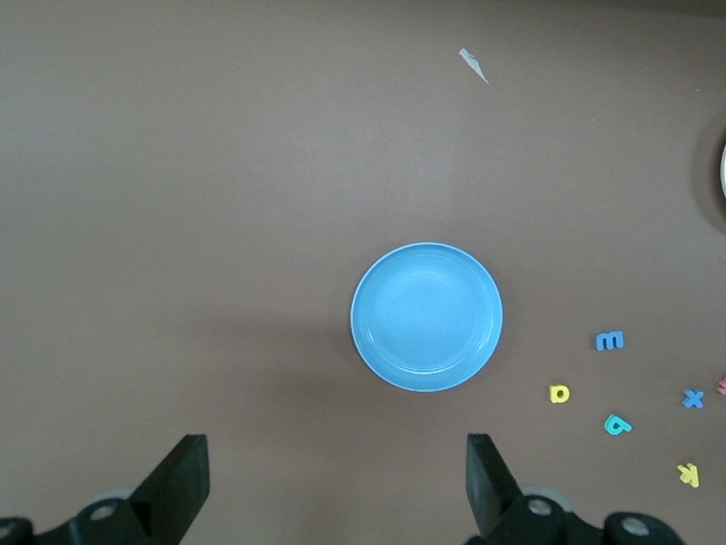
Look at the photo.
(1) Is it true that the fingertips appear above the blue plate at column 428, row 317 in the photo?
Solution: no
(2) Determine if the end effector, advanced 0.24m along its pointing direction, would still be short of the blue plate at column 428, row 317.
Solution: yes
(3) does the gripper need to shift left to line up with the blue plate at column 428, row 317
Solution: no
